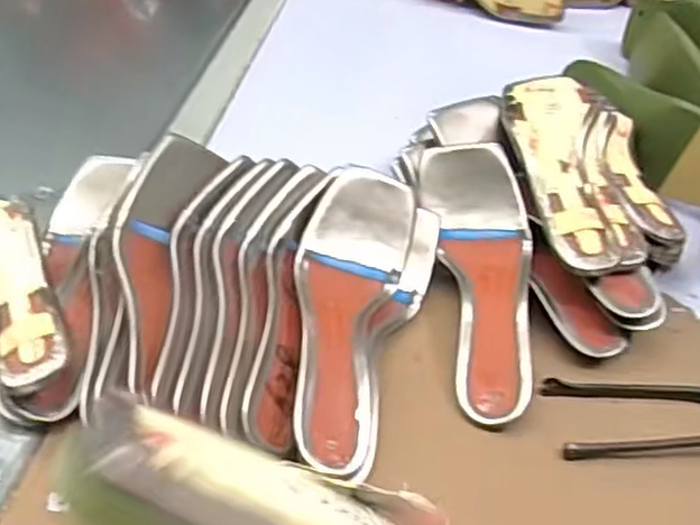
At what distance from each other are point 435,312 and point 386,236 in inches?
2.65

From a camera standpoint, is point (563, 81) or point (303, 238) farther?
point (563, 81)

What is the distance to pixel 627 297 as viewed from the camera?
19.83 inches

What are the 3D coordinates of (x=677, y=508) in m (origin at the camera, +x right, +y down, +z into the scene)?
(0.191, 0.144, 0.426)

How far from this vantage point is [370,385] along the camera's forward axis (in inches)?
17.90

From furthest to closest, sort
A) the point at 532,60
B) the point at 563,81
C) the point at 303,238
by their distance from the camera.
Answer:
the point at 532,60, the point at 563,81, the point at 303,238

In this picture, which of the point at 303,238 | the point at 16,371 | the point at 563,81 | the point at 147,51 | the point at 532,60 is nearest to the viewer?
the point at 16,371

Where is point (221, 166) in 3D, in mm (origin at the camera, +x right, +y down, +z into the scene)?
(-94, -70, 532)

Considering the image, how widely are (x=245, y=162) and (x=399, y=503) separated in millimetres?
271

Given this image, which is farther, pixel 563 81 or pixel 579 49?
pixel 579 49

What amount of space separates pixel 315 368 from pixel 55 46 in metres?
1.104

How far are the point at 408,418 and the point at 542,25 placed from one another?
626 mm

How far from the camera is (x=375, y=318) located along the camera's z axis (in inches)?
19.50

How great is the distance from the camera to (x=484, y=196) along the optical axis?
56.1 cm

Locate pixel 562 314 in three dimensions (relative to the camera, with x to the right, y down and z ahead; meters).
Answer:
(0.150, 0.037, 0.515)

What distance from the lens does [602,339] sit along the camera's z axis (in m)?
0.506

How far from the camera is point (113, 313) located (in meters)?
0.451

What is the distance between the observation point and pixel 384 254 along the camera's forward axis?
526 millimetres

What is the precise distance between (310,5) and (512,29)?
0.828 ft

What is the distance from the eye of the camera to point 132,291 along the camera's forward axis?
458mm

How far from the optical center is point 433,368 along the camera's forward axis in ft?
1.624

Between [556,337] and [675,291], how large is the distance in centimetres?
13.4

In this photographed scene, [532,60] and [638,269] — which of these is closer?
[638,269]
